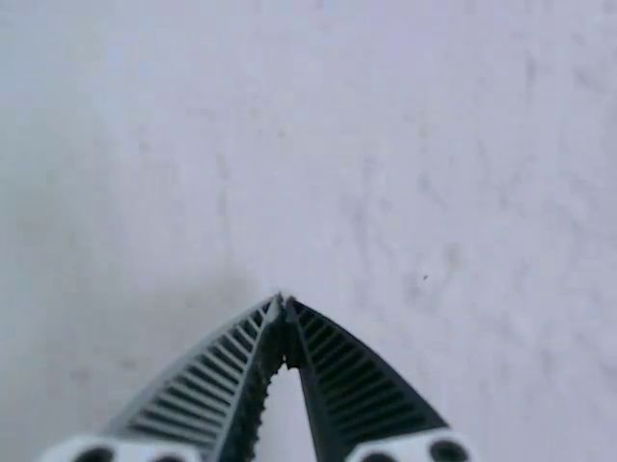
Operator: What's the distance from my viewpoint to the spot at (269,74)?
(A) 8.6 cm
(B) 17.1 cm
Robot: B
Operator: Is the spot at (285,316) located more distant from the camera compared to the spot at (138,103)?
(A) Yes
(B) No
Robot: B
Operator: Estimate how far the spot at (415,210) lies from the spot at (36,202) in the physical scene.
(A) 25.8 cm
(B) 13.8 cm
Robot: B
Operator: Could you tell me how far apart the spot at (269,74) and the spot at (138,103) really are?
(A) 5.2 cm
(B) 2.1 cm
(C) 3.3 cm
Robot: A
